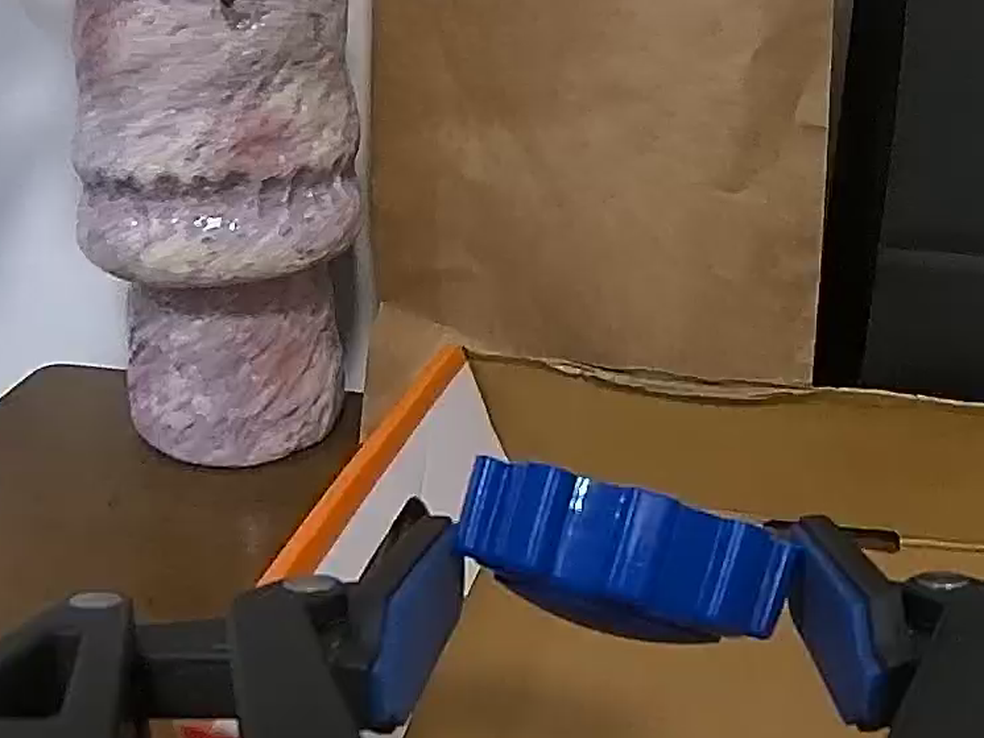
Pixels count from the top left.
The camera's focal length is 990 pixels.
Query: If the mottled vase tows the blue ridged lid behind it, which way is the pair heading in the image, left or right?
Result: left
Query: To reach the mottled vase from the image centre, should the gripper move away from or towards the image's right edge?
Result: away from
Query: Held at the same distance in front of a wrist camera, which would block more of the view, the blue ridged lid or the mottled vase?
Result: the mottled vase
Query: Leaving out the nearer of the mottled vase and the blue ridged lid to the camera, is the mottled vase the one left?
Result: yes
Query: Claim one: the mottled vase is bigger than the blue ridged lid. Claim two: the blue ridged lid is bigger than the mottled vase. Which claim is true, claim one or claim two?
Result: claim one
